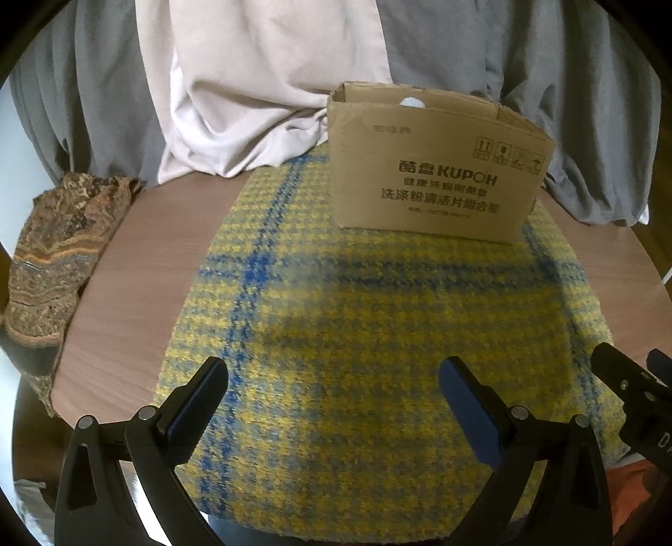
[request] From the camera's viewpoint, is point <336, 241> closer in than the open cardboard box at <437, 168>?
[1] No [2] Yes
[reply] [1] No
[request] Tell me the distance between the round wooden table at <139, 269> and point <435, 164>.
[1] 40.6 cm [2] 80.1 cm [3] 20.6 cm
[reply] [1] 40.6 cm
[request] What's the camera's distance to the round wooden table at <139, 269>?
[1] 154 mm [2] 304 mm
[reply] [2] 304 mm
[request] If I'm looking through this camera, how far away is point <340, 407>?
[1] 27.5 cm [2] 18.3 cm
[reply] [2] 18.3 cm
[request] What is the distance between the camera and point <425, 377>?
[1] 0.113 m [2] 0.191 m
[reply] [2] 0.191 m
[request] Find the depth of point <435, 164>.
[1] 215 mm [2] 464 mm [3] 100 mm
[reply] [1] 215 mm
